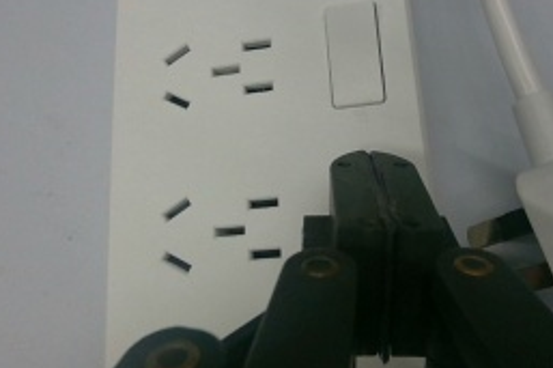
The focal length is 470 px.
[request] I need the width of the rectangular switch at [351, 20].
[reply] 0.013 metres
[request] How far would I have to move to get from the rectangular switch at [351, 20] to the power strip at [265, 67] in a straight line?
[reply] 0.026 metres
